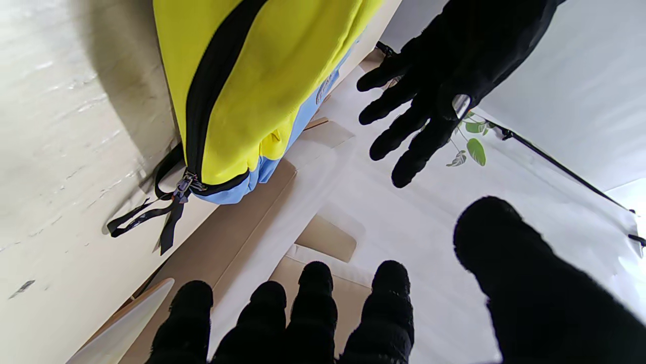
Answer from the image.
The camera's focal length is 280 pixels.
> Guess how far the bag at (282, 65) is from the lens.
From the viewpoint of this photo, the bag at (282, 65) is 13.5 cm away.
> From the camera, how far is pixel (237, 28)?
Pixel (237, 28) appears at a camera distance of 12.7 cm.
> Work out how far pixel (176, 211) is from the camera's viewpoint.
Pixel (176, 211) lies at roughly 36.0 cm from the camera.
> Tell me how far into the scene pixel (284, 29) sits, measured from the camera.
Along the camera's viewing axis, pixel (284, 29) is 12.4 cm out.
